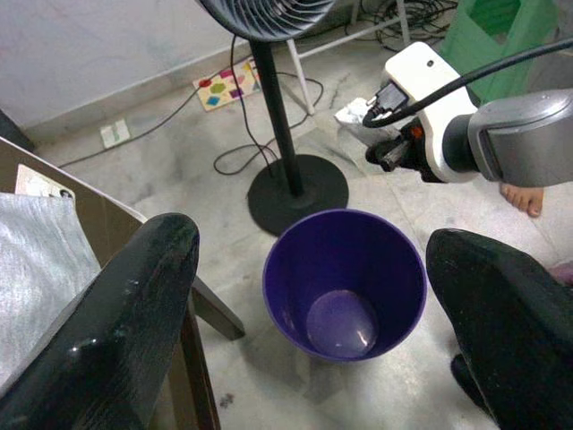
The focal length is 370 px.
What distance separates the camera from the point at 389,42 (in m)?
1.316

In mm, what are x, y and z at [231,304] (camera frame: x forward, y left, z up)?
(888, 140, -217)

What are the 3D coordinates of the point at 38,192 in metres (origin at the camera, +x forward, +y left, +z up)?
(0.283, 0.196, 0.018)

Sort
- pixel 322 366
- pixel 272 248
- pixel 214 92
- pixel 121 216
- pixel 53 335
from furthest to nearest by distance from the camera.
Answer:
pixel 214 92
pixel 322 366
pixel 272 248
pixel 121 216
pixel 53 335

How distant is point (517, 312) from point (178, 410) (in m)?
0.303

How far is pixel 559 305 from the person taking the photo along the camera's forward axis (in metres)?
0.061

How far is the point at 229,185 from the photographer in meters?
1.063

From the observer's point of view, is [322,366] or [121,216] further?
[322,366]

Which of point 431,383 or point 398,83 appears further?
point 431,383

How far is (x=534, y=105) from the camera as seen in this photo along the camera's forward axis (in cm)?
22.5

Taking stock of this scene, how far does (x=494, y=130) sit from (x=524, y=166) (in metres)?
0.030

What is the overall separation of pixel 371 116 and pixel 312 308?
0.631 m

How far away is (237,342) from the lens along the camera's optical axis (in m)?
0.847

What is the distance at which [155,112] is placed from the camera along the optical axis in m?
1.271

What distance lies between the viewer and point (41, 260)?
0.690 feet

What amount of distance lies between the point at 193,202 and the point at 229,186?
112 millimetres

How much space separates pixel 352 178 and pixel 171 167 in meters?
0.551

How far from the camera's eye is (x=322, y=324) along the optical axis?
2.725 feet

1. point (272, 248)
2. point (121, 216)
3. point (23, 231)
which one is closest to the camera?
point (23, 231)

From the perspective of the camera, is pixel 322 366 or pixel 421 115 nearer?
pixel 421 115

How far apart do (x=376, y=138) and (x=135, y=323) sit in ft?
1.068

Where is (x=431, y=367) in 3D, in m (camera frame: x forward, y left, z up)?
(0.771, -0.304, -0.325)

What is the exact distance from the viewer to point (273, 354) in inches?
32.52
